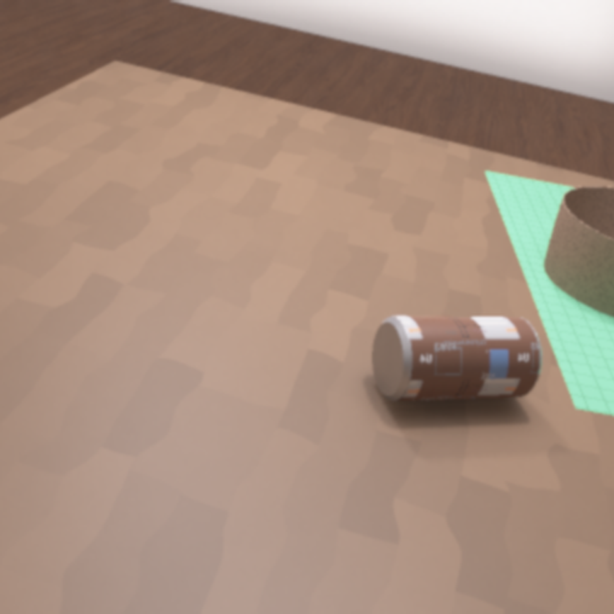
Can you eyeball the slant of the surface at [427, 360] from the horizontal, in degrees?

around 59°

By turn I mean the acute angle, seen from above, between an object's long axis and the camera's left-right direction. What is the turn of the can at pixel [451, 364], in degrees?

around 17°

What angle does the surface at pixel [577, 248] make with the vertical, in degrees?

around 2°

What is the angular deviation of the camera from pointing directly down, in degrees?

around 61°

